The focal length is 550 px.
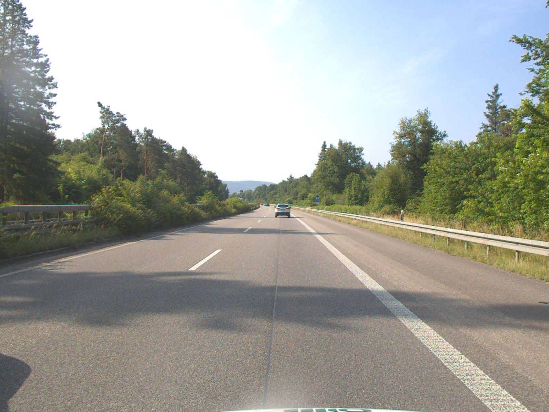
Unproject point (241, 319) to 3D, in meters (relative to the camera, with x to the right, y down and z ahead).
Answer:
(-0.43, 1.41, 7.29)

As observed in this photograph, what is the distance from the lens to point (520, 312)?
7870mm

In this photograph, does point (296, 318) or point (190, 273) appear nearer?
point (296, 318)

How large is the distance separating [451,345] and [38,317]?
5.25 m

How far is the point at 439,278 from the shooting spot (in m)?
11.5

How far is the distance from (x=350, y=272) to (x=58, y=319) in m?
6.80

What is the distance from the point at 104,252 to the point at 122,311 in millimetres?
9371

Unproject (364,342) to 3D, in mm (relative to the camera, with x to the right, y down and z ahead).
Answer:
(994, 1429, 6062)

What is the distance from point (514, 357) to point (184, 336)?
3.55m

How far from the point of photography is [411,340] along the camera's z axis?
6248 mm

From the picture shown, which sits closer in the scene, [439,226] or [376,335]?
[376,335]

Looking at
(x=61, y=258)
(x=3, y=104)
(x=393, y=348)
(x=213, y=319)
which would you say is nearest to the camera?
(x=393, y=348)

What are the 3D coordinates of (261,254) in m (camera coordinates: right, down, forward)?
(-0.39, 1.39, 16.77)

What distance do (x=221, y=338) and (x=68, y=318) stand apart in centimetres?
233

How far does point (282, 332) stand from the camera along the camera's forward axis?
658 cm

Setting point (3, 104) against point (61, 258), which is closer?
point (61, 258)

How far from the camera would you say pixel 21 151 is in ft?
246

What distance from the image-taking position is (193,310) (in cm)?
793

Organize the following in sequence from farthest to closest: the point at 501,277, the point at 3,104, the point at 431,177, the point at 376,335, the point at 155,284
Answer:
the point at 3,104, the point at 431,177, the point at 501,277, the point at 155,284, the point at 376,335

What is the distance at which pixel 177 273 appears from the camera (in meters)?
11.9

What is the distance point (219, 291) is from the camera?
9.65 m

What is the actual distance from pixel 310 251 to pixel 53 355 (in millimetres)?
12455

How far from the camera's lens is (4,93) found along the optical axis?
7249cm
